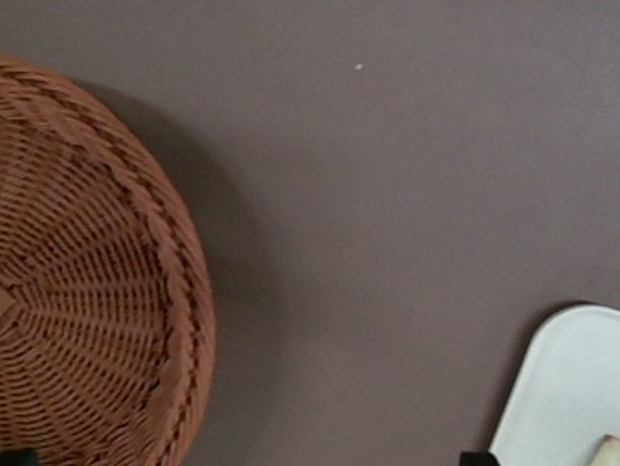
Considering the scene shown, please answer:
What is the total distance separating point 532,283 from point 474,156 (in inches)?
3.12

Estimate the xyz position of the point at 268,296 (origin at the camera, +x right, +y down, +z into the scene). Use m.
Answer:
(-0.024, 0.037, 0.420)

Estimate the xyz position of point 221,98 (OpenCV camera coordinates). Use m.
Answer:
(-0.050, -0.076, 0.401)

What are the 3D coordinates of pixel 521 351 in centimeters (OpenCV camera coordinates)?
(12.2, 6.8, 41.0)

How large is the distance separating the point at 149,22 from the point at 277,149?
0.101m

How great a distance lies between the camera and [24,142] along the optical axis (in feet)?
1.323

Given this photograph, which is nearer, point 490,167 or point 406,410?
point 490,167

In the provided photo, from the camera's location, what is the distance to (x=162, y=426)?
1.280ft

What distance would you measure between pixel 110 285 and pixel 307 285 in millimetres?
114

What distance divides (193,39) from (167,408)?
20.3cm

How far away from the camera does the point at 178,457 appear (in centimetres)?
38.4

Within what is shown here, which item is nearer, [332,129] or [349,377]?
[332,129]

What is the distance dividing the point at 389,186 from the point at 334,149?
37 mm

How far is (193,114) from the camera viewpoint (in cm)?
40.4

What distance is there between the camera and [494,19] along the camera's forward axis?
376mm

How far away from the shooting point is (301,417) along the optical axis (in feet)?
1.422

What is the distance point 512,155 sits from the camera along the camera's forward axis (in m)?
0.389

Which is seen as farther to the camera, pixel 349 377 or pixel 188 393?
pixel 349 377

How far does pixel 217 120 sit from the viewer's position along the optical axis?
1.323 feet

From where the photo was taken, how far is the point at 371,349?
420mm
